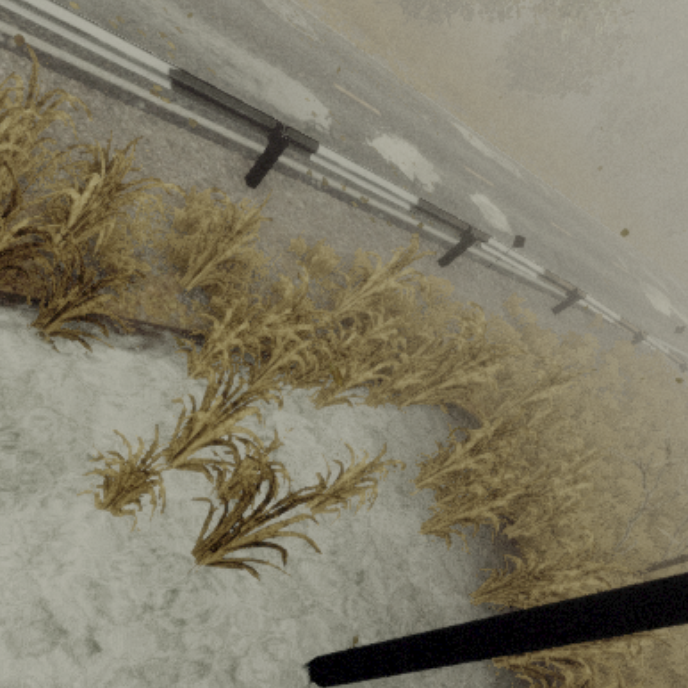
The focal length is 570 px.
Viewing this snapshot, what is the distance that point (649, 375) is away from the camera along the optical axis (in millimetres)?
18097

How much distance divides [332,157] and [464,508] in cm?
584

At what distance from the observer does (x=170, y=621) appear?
4588mm

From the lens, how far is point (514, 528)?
8.65 metres

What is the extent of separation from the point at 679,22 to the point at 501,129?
1652 cm

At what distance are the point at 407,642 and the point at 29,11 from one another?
7550 mm

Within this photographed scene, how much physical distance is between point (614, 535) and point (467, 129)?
1493 centimetres

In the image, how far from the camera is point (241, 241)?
20.3 ft

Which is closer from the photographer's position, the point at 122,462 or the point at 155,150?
the point at 122,462

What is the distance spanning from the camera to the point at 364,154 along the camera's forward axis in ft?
41.3

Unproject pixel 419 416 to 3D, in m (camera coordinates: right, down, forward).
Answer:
(1.15, 1.19, 9.14)

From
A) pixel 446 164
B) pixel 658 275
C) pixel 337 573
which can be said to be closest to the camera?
pixel 337 573

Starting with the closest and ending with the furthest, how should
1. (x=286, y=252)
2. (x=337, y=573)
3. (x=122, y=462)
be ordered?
(x=122, y=462)
(x=337, y=573)
(x=286, y=252)

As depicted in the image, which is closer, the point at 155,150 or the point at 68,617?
the point at 68,617

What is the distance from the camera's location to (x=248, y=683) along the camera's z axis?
185 inches

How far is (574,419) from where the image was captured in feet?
41.7

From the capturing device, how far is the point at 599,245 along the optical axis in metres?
24.4

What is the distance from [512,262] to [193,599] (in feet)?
36.8

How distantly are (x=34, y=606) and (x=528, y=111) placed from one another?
1290 inches

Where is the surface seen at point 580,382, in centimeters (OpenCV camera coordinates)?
(536, 100, 1390)

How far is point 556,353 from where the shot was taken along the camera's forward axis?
14.0m

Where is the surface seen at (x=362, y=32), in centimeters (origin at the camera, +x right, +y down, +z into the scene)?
(40, -935, 1929)

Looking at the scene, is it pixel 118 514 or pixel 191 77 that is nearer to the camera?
pixel 118 514
